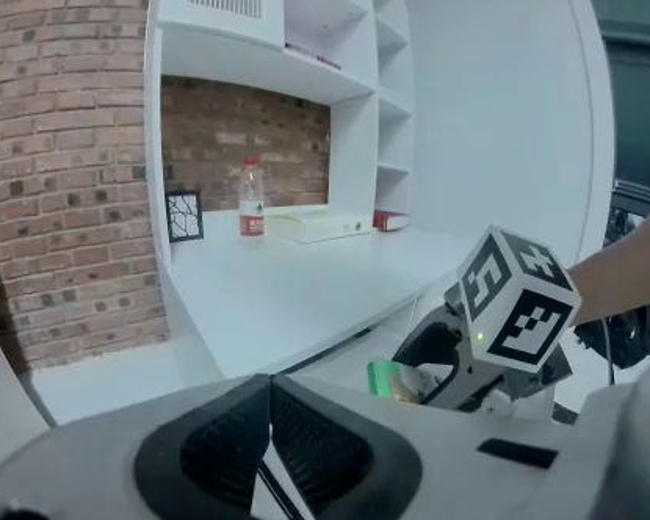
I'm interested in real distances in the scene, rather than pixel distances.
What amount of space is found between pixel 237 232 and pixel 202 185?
206 mm

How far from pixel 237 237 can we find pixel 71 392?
2.506 feet

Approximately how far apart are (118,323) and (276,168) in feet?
2.754

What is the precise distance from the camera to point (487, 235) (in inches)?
7.52

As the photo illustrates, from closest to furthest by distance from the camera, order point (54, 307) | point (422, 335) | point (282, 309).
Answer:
point (422, 335) → point (282, 309) → point (54, 307)

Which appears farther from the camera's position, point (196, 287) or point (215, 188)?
point (215, 188)

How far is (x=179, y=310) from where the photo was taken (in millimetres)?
351

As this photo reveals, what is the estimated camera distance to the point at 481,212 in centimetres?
93.0

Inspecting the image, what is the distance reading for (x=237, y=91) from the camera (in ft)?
2.274

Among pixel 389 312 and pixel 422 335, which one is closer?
pixel 422 335

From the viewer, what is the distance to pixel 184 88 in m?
0.564

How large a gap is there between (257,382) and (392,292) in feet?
1.132

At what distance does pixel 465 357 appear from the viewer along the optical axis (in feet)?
0.565

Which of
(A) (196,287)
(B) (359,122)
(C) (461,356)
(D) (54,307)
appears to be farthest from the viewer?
(B) (359,122)

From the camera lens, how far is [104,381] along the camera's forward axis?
501 mm

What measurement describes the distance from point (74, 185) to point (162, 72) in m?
0.421

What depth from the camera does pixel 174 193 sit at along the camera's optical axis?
57.2cm

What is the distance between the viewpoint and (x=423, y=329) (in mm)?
277

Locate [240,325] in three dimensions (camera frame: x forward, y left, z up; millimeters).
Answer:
(267, 100, -80)

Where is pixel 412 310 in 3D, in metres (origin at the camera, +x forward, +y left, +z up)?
(0.470, -0.176, -0.100)

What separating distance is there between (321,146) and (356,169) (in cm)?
26.1

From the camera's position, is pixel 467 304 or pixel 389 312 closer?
pixel 467 304

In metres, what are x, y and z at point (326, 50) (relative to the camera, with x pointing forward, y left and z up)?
(0.811, -0.051, 0.868)
